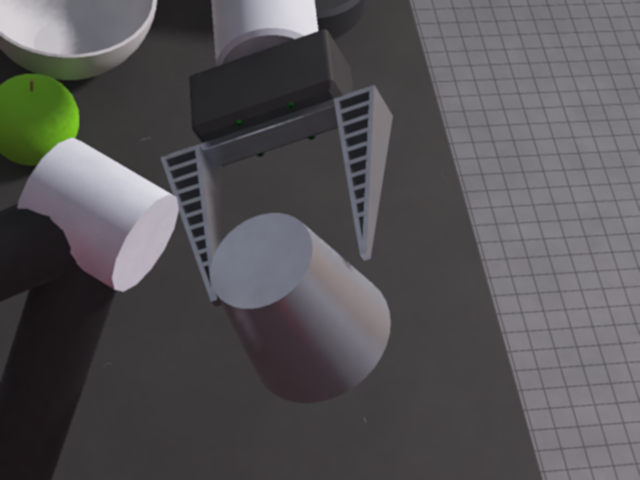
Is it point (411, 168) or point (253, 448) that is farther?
point (411, 168)

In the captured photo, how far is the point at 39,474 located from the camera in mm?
970

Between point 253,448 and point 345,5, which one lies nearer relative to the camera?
point 253,448

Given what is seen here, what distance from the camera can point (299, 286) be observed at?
0.92m

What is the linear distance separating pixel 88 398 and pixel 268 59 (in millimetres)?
274

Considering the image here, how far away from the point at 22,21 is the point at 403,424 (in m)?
0.46

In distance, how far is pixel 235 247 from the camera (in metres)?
0.95

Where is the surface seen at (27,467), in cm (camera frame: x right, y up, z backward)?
(-16.2, -12.6, -96.3)

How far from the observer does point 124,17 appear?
137.3cm

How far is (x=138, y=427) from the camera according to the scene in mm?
1157

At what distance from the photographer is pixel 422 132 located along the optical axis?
135.5 centimetres

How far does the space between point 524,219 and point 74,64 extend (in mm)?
1218

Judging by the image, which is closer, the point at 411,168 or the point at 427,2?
the point at 411,168

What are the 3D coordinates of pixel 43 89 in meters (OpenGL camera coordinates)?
(-0.199, 0.109, -1.253)

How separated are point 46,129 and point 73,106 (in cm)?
3.2

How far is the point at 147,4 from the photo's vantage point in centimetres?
135.0

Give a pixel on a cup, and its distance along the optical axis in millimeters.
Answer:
[299,309], 931 millimeters

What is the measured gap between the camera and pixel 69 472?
113.0 centimetres
